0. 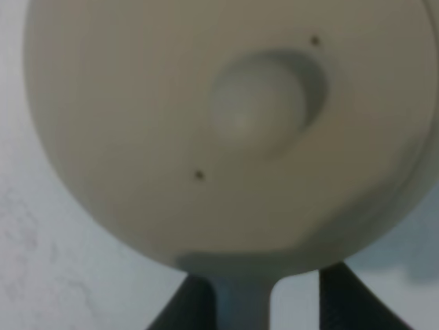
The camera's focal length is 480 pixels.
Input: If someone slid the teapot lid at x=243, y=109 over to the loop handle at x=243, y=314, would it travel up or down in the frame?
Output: down
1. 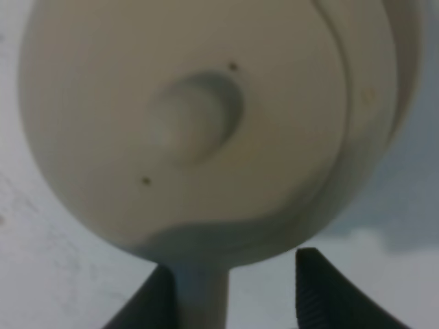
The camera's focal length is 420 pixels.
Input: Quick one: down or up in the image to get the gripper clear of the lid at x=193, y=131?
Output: down
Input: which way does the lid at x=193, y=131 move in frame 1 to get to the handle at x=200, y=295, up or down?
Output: down
